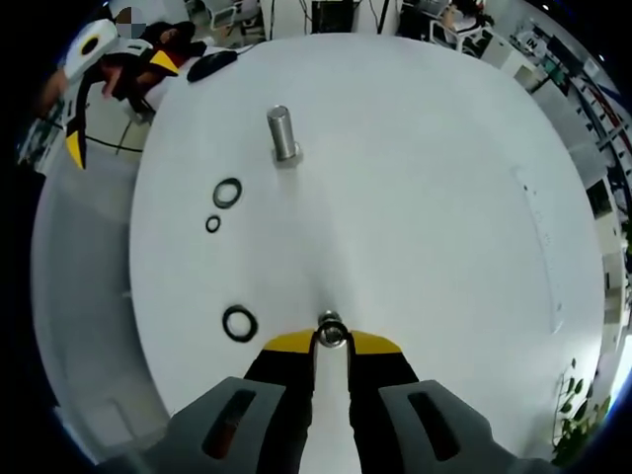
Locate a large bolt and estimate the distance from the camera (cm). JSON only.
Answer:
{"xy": [283, 133], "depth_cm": 16.2}

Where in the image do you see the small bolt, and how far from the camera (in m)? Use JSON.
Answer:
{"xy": [331, 331], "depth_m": 0.120}

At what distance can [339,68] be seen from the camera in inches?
10.08

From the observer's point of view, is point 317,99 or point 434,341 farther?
point 317,99

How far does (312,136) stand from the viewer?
0.704 feet

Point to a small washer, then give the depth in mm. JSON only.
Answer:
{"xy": [212, 223], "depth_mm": 189}

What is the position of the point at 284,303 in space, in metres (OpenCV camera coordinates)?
(-0.033, 0.053, 0.172)

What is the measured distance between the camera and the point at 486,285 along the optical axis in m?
0.175

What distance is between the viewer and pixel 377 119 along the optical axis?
8.82 inches

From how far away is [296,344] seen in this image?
0.085 m

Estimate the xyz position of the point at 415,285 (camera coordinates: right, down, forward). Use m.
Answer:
(0.084, 0.041, 0.176)

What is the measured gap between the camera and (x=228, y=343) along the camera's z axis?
0.530 ft

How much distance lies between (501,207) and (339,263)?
0.230 meters

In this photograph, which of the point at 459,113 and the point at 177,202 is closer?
the point at 177,202

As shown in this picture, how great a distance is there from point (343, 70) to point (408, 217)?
0.266 metres

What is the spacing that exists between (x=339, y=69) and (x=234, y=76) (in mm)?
179

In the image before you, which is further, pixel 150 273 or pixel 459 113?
pixel 459 113

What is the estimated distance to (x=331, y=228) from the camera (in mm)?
188

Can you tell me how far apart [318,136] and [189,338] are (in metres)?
0.254

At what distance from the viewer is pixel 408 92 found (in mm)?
245

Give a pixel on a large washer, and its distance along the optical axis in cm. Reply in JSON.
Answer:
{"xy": [228, 193], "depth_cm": 19.6}
